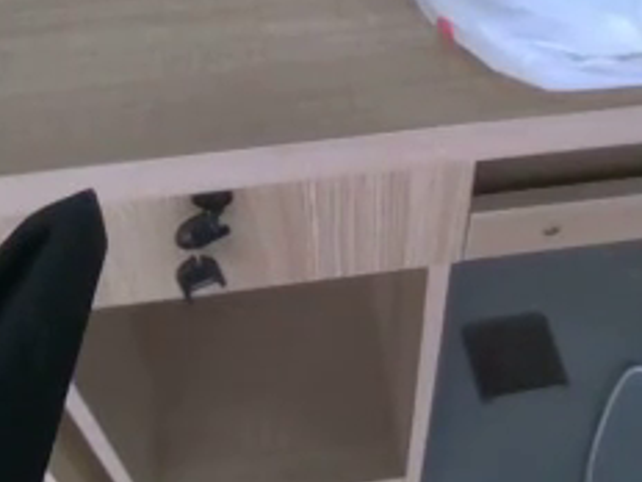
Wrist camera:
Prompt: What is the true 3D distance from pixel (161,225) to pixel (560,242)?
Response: About 24.8 centimetres

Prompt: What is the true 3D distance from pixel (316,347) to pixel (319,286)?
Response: About 8.0 centimetres

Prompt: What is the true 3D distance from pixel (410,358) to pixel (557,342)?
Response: About 46.4 centimetres

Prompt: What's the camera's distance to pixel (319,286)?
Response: About 106.0 centimetres

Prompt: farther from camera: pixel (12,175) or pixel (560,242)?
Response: Pixel (560,242)

